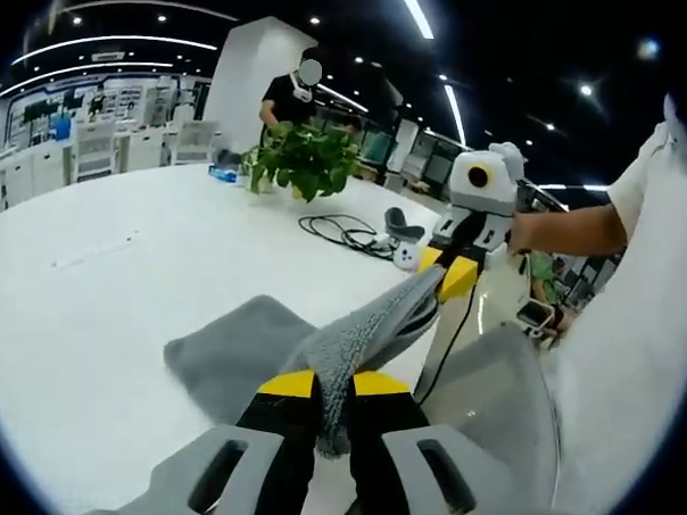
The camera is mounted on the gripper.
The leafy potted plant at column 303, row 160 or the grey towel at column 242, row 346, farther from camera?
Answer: the leafy potted plant
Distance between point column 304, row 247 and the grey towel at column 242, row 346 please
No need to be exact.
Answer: 33 centimetres
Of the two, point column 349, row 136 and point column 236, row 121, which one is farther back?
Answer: point column 236, row 121
